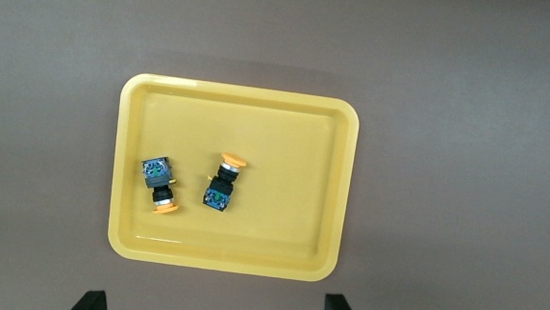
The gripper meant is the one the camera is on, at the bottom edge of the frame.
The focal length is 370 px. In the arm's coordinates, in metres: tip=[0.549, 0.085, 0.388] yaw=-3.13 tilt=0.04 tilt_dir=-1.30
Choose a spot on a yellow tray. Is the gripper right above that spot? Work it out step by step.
Yellow tray: pixel (279, 228)
Spot straight below the gripper: (237, 187)
Gap right in the picture ≈ 0.061 m
Gap up in the picture ≈ -0.063 m
Picture right, in the arm's axes = (cos(yaw), sin(yaw)) = (cos(-3.13), sin(-3.13)) = (-1.000, -0.012)
Picture up, in the arm's axes = (-sin(yaw), cos(yaw)) = (0.012, -1.000)
Move = gap right × picture right + gap up × picture up = 0.061 × (-1.000, -0.012) + (-0.063) × (0.012, -1.000) = (-0.062, 0.062) m
Goal = tip + move = (0.549, 0.085) + (-0.062, 0.062) = (0.487, 0.147) m
Length of the move = √((-0.062)² + 0.062²) = 0.088 m
Lined up (within 0.02 m)? 0.088 ≥ 0.02, so no
